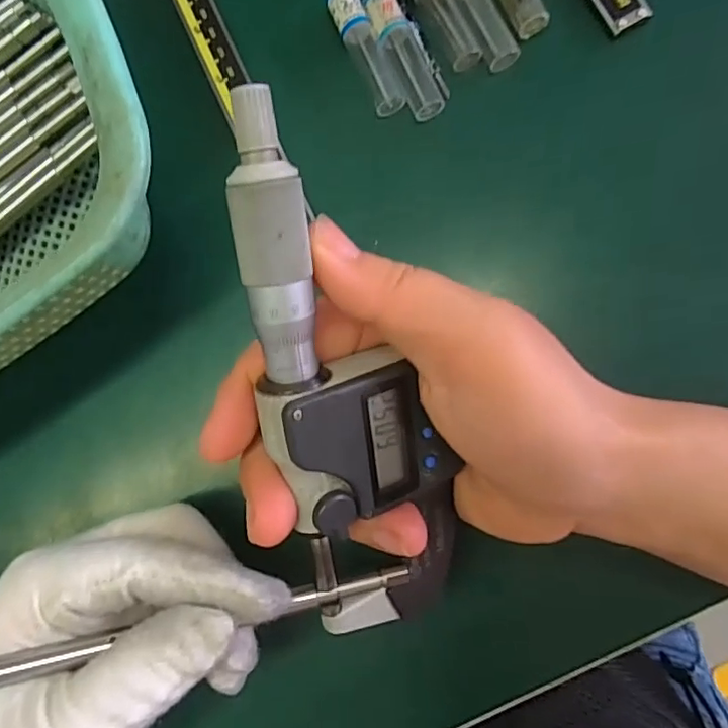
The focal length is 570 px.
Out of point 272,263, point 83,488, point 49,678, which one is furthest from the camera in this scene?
point 83,488

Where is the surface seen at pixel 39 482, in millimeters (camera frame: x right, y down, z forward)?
(-143, 53, 245)

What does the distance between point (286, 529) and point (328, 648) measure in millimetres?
107

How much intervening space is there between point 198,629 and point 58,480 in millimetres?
128

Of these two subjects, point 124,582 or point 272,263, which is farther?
point 124,582

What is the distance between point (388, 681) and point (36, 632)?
0.131 meters

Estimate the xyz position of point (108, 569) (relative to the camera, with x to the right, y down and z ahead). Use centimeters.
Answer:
(-7.4, 6.0, 16.3)

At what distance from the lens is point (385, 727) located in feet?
0.729

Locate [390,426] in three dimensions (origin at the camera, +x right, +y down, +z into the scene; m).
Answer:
(0.007, 0.017, 0.161)

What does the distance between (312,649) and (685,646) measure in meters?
0.305

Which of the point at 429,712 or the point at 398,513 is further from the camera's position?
the point at 429,712

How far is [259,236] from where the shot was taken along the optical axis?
0.440 ft

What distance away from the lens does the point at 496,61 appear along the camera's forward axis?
231mm

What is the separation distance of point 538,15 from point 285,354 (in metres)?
0.180

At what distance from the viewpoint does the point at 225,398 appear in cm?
15.1

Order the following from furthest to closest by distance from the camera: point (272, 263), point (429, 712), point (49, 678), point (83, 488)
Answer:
1. point (83, 488)
2. point (429, 712)
3. point (49, 678)
4. point (272, 263)

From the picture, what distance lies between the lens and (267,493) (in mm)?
154

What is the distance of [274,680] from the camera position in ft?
0.758

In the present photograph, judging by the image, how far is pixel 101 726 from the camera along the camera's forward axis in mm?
148

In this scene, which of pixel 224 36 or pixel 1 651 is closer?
pixel 1 651

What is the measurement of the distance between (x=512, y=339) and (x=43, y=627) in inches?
6.11

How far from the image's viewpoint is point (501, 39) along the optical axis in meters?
0.231

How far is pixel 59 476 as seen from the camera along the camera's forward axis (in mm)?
246
